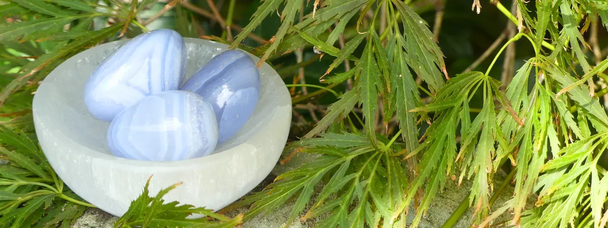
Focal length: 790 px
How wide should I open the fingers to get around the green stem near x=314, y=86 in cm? Probably around 0.1 cm.
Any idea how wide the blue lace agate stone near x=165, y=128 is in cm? Maybe 2.6 cm.
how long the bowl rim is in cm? Estimated 9.4 cm.
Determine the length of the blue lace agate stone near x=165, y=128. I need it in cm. Roughly 4.2 cm.
